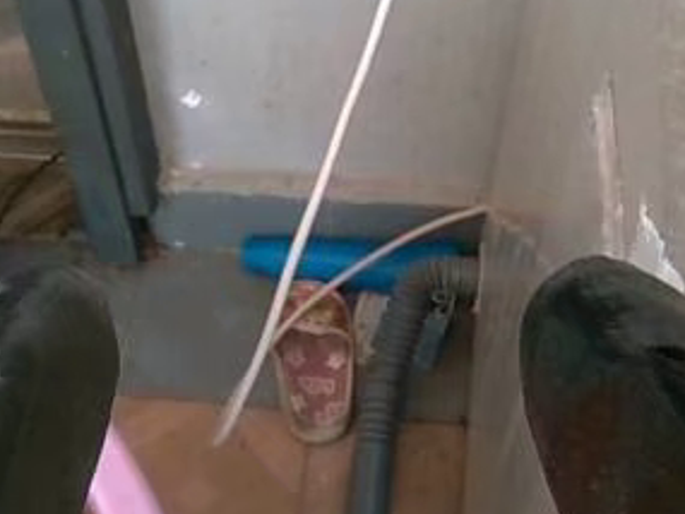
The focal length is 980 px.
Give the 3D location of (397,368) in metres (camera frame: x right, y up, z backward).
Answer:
(0.050, -0.104, -0.921)

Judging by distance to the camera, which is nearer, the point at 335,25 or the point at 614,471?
the point at 614,471

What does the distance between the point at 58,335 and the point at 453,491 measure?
83.9 centimetres

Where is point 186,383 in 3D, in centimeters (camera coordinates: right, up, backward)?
(-15.3, -12.2, -94.0)

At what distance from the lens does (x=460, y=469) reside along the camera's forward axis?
0.900 meters

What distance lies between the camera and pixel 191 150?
945 mm

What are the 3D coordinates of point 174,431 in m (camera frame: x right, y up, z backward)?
(-0.160, -0.165, -0.912)

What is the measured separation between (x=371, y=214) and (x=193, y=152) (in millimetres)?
184

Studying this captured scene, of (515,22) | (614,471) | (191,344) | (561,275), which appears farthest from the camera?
(191,344)

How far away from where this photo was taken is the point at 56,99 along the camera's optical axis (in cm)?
84.3

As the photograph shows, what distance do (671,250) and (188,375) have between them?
75.9 centimetres

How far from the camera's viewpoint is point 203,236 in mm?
997

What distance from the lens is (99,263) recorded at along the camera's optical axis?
1.006 m

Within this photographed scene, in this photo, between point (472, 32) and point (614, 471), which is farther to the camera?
point (472, 32)

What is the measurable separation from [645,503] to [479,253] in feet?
2.907

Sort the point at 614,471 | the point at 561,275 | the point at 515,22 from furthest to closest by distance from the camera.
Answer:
the point at 515,22 → the point at 561,275 → the point at 614,471

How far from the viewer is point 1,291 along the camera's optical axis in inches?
3.62

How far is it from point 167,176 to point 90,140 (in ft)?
0.345

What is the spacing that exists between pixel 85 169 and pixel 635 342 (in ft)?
2.839

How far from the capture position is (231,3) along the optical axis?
81.9 cm

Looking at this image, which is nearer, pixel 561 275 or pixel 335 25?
pixel 561 275

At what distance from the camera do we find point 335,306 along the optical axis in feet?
3.094

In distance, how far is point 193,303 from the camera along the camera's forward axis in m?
0.988
